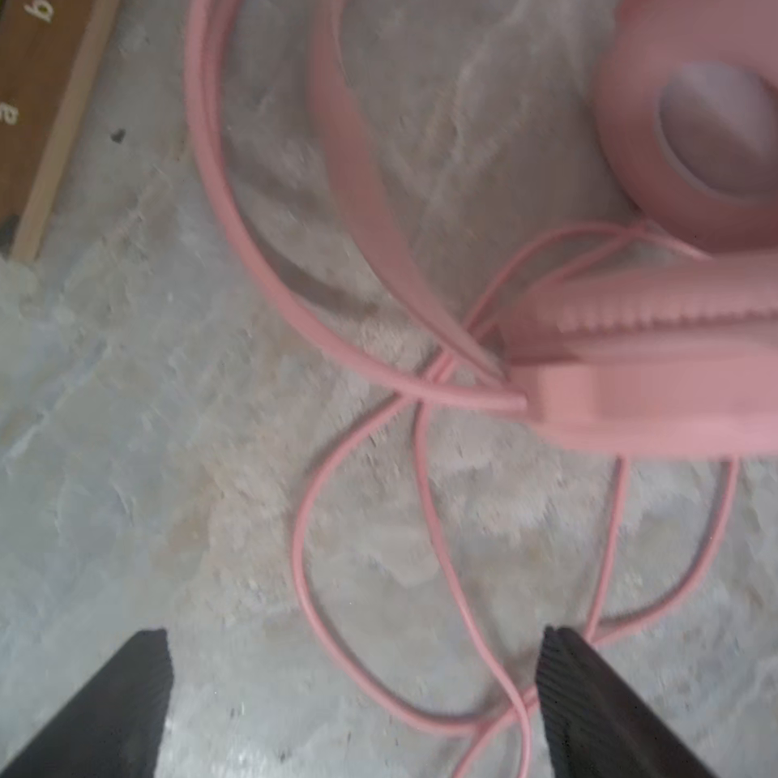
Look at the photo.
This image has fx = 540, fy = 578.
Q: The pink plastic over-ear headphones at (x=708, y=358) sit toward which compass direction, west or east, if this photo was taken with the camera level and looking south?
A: West.
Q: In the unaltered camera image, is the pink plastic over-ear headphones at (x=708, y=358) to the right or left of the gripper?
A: Right.
